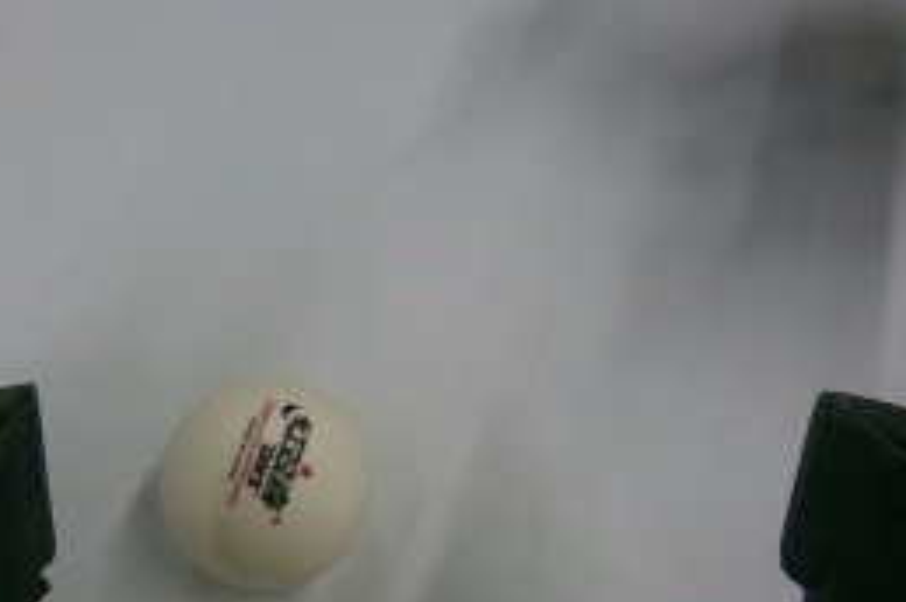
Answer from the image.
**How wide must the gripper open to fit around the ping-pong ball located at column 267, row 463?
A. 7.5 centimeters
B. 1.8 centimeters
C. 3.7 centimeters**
C

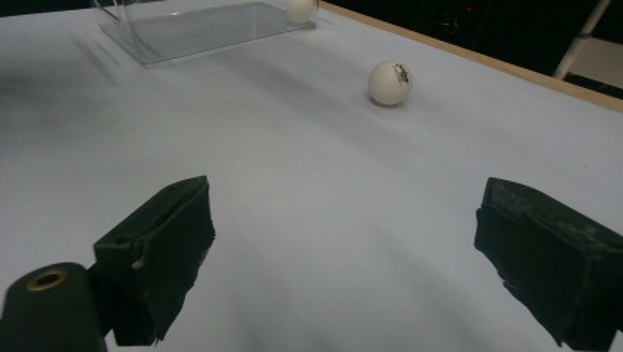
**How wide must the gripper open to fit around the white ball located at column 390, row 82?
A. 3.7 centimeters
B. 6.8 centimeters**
A

